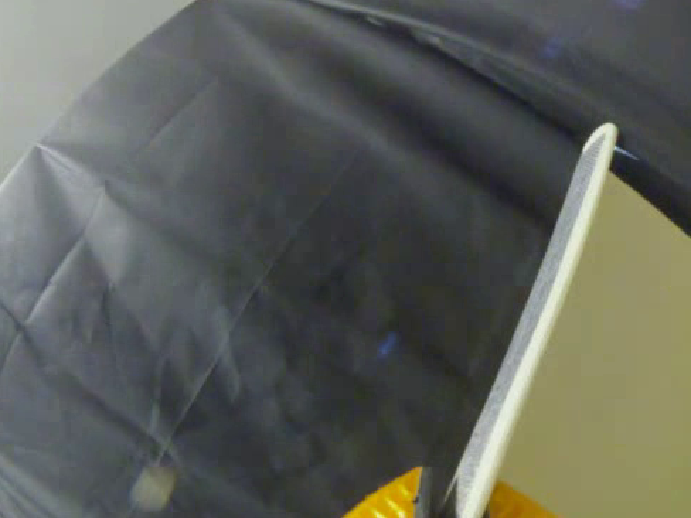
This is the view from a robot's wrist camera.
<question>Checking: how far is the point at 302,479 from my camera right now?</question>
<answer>I'd say 63.5 centimeters.</answer>
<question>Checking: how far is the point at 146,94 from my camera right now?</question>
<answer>I'd say 90.9 centimeters.</answer>
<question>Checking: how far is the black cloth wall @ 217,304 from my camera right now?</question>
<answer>I'd say 73.9 centimeters.</answer>
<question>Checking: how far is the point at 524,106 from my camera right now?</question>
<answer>I'd say 85.2 centimeters.</answer>
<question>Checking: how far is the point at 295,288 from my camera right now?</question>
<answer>I'd say 75.1 centimeters.</answer>
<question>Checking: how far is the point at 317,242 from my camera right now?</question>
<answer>I'd say 78.0 centimeters.</answer>
